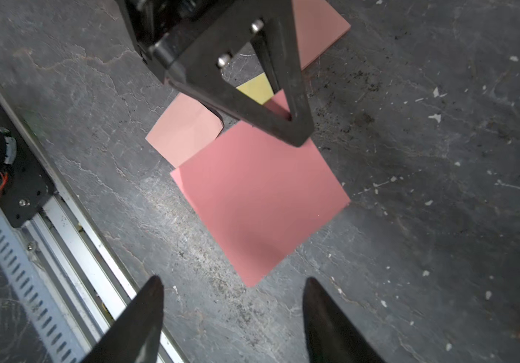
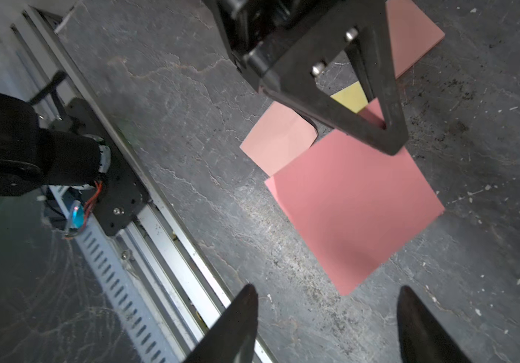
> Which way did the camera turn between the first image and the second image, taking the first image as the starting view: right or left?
Left.
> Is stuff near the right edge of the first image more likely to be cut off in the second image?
Yes.
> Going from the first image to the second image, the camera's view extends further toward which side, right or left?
Left.
